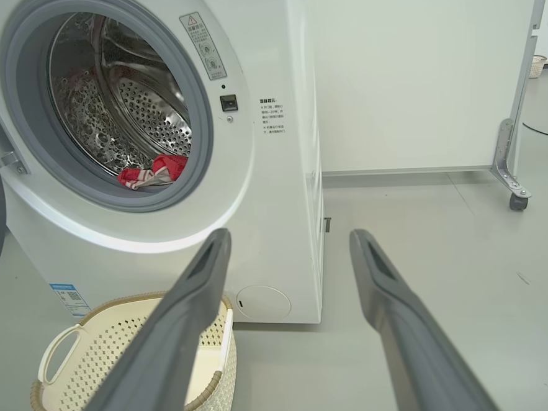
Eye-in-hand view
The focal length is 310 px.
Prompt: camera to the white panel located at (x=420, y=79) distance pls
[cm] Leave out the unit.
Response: 81.7

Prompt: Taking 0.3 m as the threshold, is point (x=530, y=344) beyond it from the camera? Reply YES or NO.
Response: YES

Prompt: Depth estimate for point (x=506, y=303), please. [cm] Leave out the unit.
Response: 57.6

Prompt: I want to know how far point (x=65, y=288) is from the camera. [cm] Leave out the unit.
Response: 60.5

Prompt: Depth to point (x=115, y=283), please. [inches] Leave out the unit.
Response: 22.4

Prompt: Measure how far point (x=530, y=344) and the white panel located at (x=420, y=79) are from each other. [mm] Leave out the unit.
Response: 661

